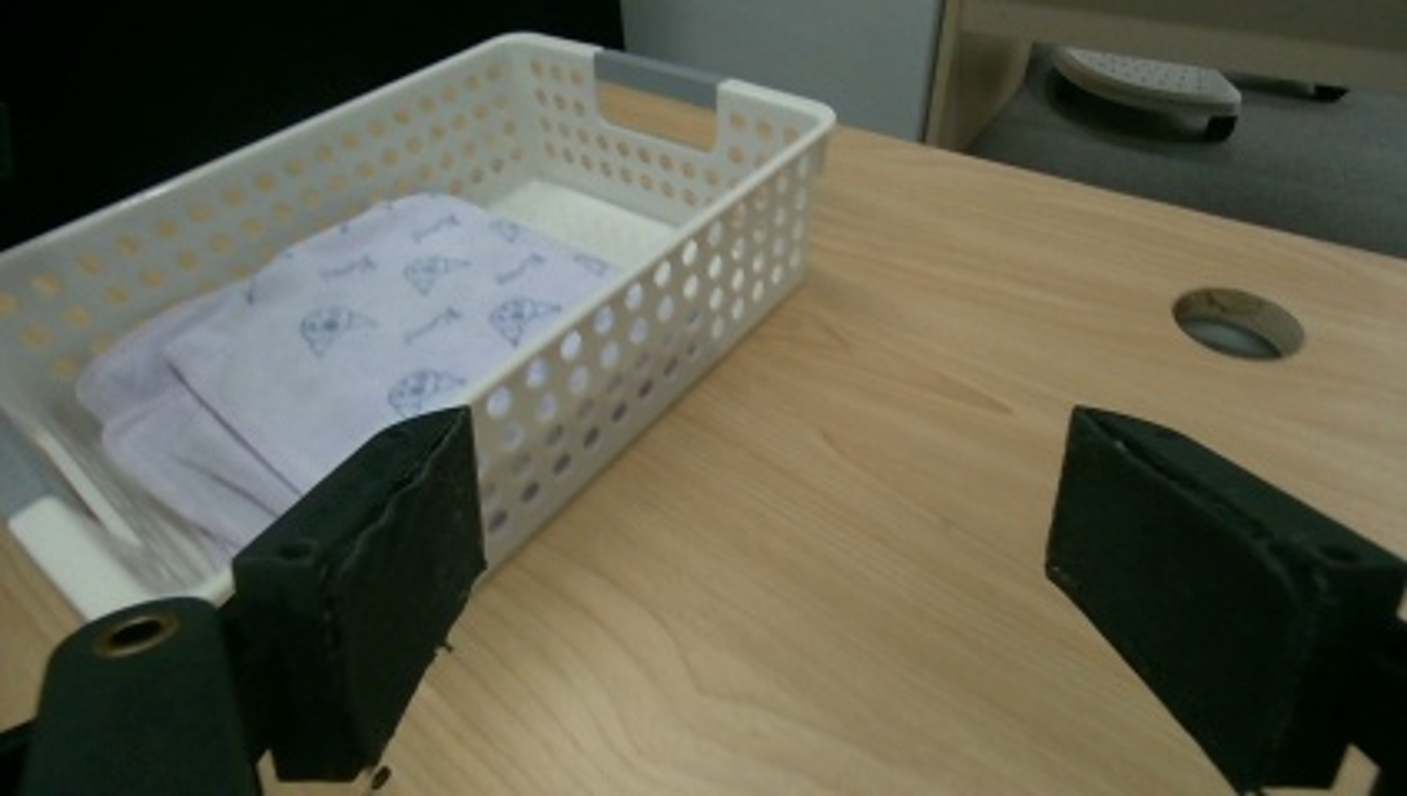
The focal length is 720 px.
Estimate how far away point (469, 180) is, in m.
0.399
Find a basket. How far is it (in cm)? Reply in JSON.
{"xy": [489, 131], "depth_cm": 39.8}
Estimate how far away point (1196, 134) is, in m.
1.521
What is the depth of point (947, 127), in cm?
140.5
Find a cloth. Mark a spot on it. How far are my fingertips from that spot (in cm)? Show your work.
Where the fingertips would meet: pixel (759, 439), depth ~ 11.2 cm
Cloth: pixel (353, 339), depth ~ 29.4 cm
Ahead = object depth - fingertip depth = 29.4 - 11.2 = 18.2 cm
Right of the fingertips ~ -15.1 cm
Down from the fingertips ~ -3.0 cm
Distance = sqrt(ahead**2 + right**2 + down**2) = sqrt(18.2**2 + (-15.1)**2 + (-3.0)**2) = 23.8 cm
